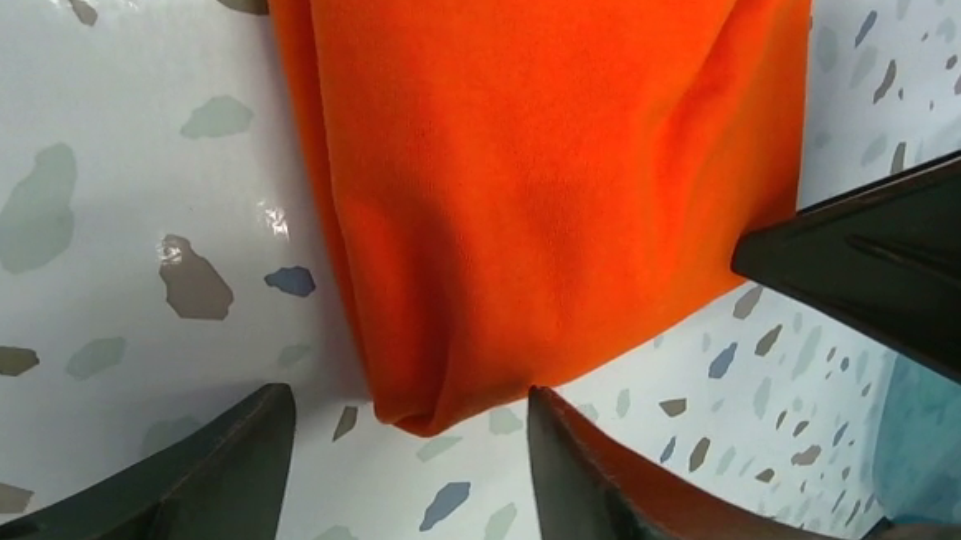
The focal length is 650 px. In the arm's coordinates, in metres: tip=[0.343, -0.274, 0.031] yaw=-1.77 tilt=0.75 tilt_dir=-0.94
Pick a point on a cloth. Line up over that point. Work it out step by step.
Cloth: pixel (549, 83)
Going straight down, the gripper lands at: (407, 397)
Offset right in the picture ≈ 0.025 m
Offset up in the picture ≈ 0.069 m
Picture right, in the arm's axes = (cos(yaw), sin(yaw)) = (cos(-1.77), sin(-1.77)) = (-0.198, -0.980)
Picture up, in the arm's axes = (-sin(yaw), cos(yaw)) = (0.980, -0.198)
Move = offset right × picture right + offset up × picture up = 0.025 × (-0.198, -0.980) + 0.069 × (0.980, -0.198) = (0.063, -0.038) m
Goal = tip + move = (0.343, -0.274) + (0.063, -0.038) = (0.406, -0.312) m
Distance to move = √(0.063² + (-0.038)²) = 0.074 m
Already lined up (within 0.02 m)? 0.074 ≥ 0.02, so no
